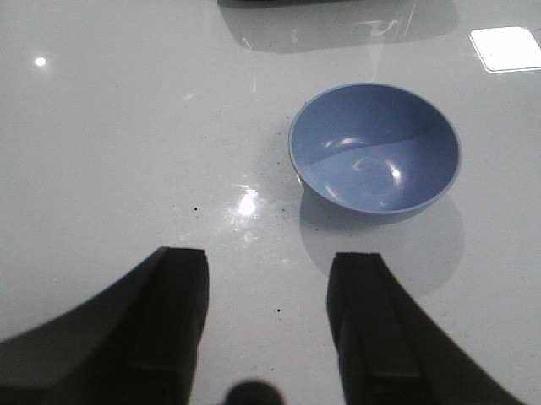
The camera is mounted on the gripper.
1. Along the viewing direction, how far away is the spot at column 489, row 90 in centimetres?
Approx. 43.4 cm.
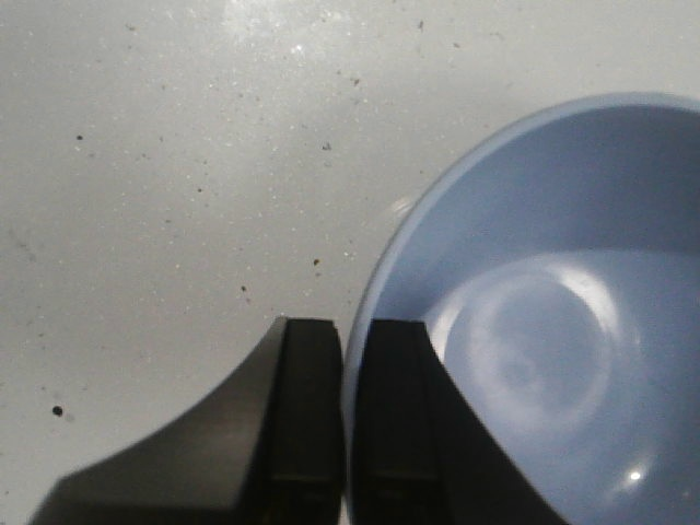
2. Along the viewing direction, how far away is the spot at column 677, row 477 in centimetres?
Approx. 16.2 cm.
